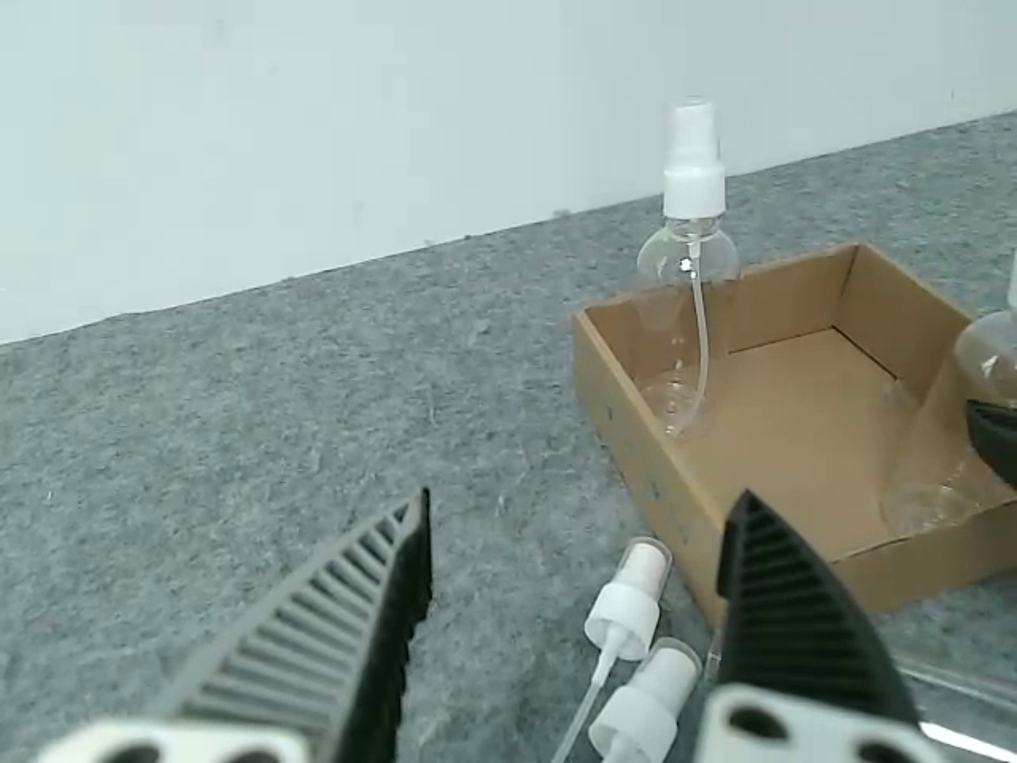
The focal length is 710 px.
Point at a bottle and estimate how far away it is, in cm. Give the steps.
Position in the image: (687, 266)
Edges: (681, 433), (695, 101)
Size in pixels = √((695 - 681)² + (433 - 101)²) = 332 px
Actual size ≈ 13.4 cm
Depth = focal length × actual size / size in pixels = 710 × 13.4 / 332 = 28.7 cm
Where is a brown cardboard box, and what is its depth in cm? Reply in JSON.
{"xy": [835, 325], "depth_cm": 35.1}
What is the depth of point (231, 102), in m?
0.395
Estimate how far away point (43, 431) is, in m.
0.352
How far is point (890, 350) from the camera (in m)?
0.324
